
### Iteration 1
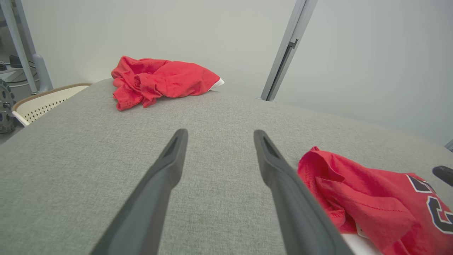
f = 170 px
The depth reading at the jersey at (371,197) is 0.189 meters.
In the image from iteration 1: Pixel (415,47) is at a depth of 0.630 meters.

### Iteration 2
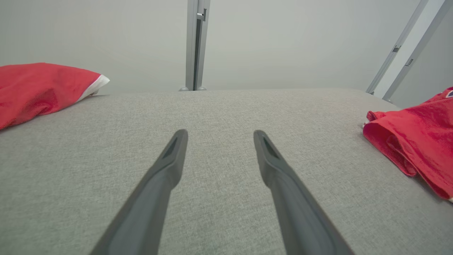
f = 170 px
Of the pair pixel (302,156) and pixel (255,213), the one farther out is pixel (302,156).
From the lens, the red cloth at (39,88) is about 0.228 meters away.
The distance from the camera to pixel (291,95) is 0.421 meters.
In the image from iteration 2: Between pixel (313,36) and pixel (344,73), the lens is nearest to pixel (313,36).
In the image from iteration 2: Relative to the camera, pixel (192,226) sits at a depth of 0.142 meters.
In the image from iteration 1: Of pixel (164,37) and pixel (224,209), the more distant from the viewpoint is pixel (164,37).
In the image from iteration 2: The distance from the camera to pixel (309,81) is 0.843 meters.
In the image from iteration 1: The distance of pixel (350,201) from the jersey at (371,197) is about 0.027 meters.
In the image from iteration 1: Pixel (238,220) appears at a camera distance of 0.194 meters.
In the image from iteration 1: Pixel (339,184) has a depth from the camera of 0.203 meters.
